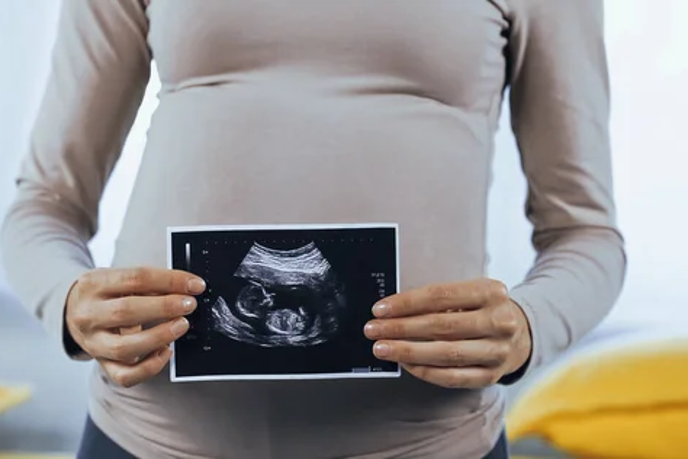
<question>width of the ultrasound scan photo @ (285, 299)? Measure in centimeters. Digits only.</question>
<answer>14</answer>
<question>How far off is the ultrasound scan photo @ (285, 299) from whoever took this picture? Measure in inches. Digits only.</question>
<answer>36</answer>
